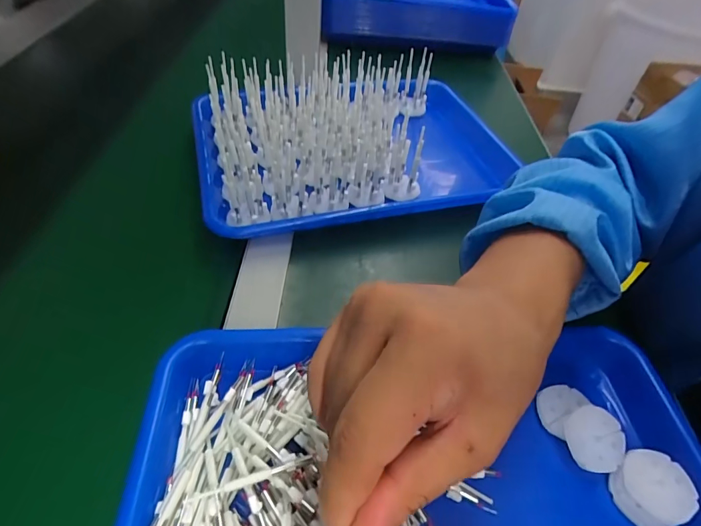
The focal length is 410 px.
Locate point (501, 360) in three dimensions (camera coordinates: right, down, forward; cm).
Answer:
(6.1, 3.9, 16.3)

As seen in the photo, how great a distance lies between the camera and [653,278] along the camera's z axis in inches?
12.35

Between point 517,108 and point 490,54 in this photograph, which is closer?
point 490,54

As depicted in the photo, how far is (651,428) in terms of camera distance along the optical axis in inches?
10.78

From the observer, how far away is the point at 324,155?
426mm

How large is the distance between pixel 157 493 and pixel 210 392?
5.8 centimetres

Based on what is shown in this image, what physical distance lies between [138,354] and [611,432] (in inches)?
50.21

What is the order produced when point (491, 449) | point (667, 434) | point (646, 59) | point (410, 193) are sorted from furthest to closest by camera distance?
1. point (646, 59)
2. point (410, 193)
3. point (667, 434)
4. point (491, 449)

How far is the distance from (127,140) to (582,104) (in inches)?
87.35

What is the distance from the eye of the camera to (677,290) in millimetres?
292

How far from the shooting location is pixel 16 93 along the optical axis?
1801 millimetres

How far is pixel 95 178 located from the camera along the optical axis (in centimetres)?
200.7

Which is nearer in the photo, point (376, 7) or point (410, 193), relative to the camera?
point (410, 193)

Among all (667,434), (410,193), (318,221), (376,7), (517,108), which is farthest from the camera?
(517,108)

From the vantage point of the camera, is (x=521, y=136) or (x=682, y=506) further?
(x=521, y=136)

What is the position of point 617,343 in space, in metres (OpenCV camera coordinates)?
(0.193, 0.058, 0.293)

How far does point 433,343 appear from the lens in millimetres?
143

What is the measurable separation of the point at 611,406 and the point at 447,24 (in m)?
0.62

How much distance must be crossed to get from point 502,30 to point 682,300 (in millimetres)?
636

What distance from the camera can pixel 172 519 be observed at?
0.20 metres

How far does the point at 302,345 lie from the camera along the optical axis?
10.90 inches

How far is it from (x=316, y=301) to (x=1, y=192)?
240.5 centimetres

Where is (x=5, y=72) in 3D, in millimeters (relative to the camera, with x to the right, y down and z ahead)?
(-1461, -805, 1716)
